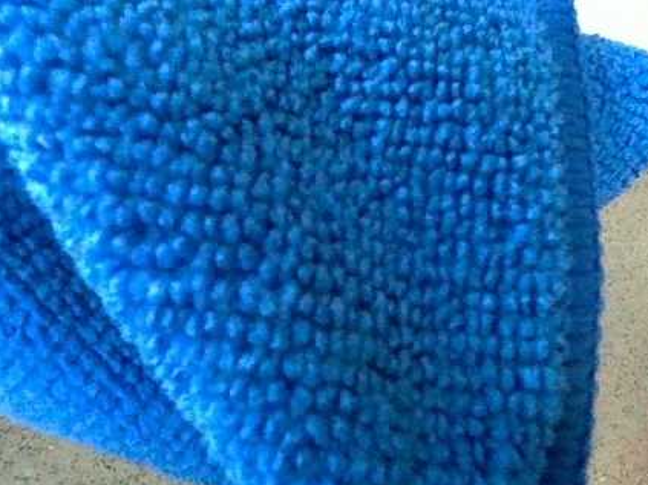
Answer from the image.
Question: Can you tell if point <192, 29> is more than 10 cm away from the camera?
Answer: no

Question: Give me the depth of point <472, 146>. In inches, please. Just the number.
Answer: 3

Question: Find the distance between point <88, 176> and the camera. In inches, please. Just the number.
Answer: 2

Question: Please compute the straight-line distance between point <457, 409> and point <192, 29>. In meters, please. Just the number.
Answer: 0.05

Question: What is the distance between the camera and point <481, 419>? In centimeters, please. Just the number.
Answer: 6

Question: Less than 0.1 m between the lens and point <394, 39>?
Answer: yes

